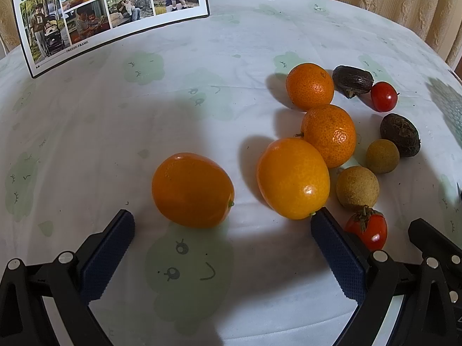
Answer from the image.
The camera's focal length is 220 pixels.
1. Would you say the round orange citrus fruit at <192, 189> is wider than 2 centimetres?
Yes
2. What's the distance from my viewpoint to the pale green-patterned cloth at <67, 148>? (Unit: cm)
Roughly 14.3 centimetres.
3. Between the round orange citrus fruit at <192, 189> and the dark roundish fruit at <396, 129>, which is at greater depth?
The dark roundish fruit, I'd say.
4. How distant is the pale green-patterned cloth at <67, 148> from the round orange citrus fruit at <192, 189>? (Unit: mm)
I'd say 125 millimetres.
